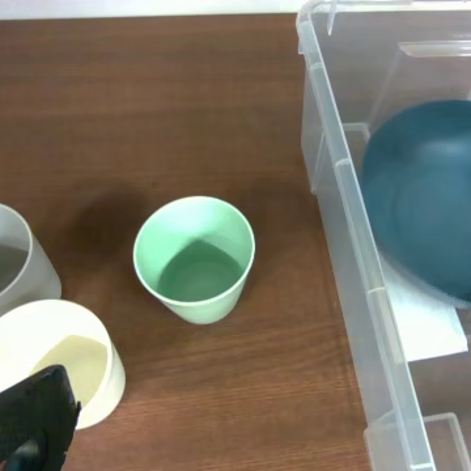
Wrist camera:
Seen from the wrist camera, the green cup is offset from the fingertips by 0.07 m to the left.
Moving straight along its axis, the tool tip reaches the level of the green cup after 0.23 m.
